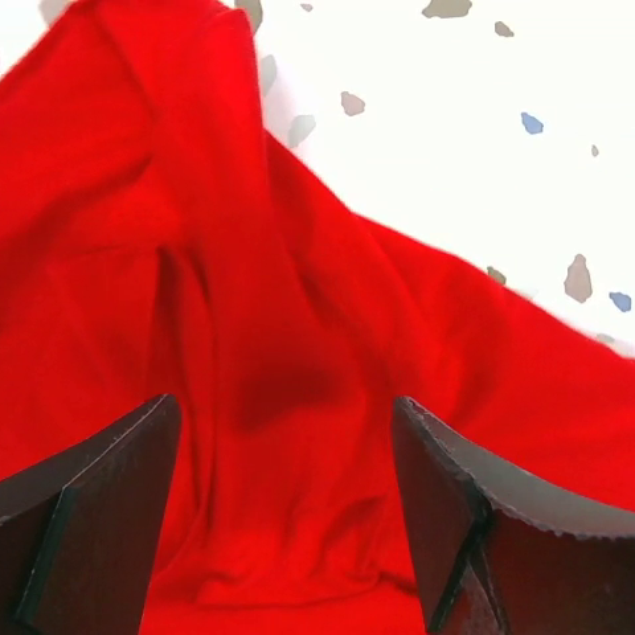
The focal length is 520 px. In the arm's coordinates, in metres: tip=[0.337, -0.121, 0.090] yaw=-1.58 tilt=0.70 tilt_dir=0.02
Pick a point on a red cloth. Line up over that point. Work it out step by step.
Red cloth: at (107, 244)
Going straight down, the gripper lands at: (293, 359)
Error right in the image ≈ -0.076 m
Error up in the image ≈ 0.045 m
Image right, in the arm's axes = (cos(yaw), sin(yaw)) = (cos(-1.58), sin(-1.58)) = (-0.009, -1.000)
Image up, in the arm's axes = (-sin(yaw), cos(yaw)) = (1.000, -0.009)
Move = error right · image right + error up · image up = -0.076 · (-0.009, -1.000) + 0.045 · (1.000, -0.009) = (0.046, 0.076) m
New position = tip + move = (0.337, -0.121) + (0.046, 0.076) = (0.383, -0.045) m
Distance to move = √(0.046² + 0.076²) = 0.089 m
Lined up before the move (within 0.02 m)? 0.089 ≥ 0.02, so no
